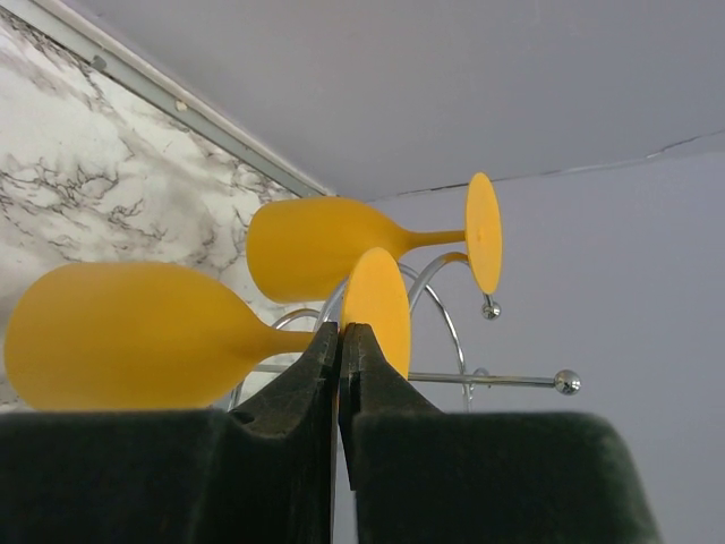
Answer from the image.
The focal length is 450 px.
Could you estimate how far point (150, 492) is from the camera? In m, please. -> It's 0.031 metres away.
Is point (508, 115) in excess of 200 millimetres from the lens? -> yes
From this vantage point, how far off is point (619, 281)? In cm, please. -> That's 48.8 centimetres.
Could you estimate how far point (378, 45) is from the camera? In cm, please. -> I'd say 35.1 centimetres.
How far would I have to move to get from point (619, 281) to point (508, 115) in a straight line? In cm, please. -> It's about 22.2 centimetres.
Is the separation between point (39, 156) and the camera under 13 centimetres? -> no
